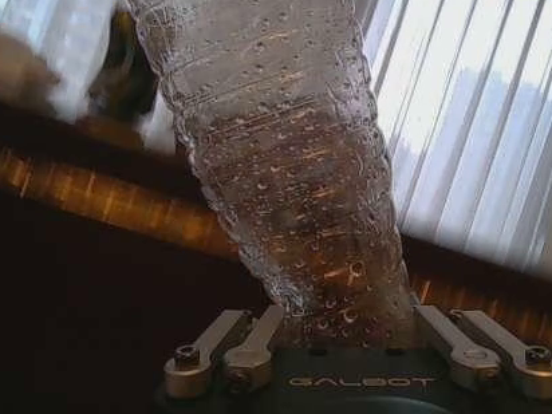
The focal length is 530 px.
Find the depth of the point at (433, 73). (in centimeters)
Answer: 206.2 cm
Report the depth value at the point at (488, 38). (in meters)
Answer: 2.082 m
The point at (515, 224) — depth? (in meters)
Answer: 2.114 m
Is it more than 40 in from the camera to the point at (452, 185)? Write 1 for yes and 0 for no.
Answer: 1
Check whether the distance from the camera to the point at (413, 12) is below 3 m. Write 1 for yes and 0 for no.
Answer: 1
